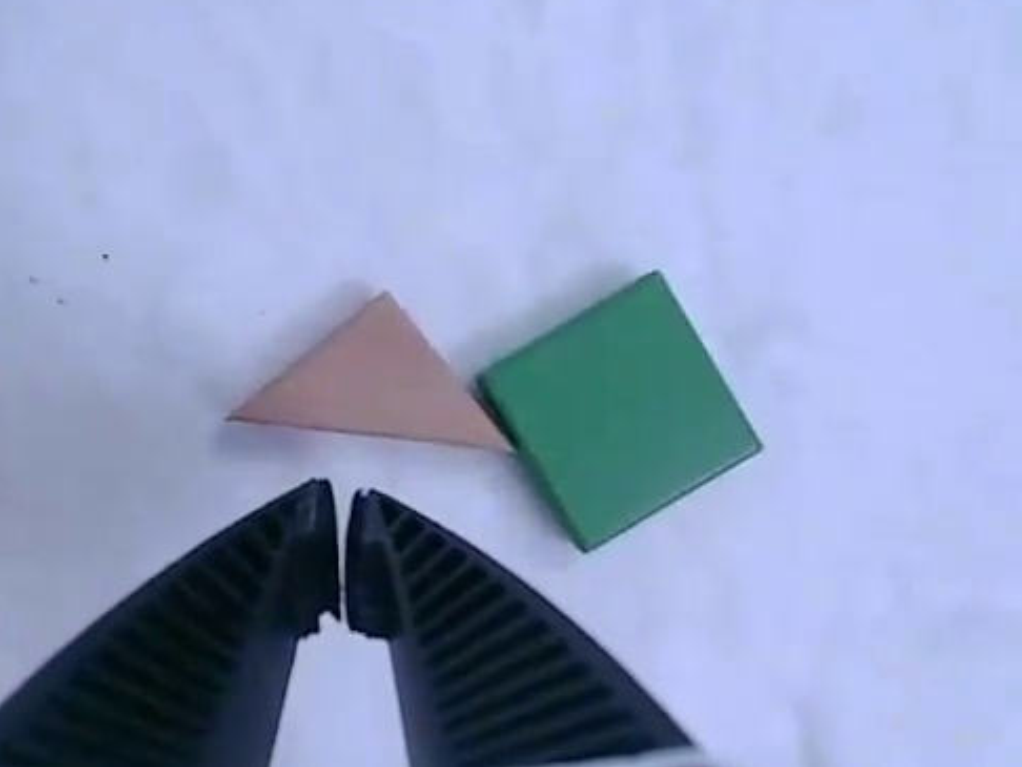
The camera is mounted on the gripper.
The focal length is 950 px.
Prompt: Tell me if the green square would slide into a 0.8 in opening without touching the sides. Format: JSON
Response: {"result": false}

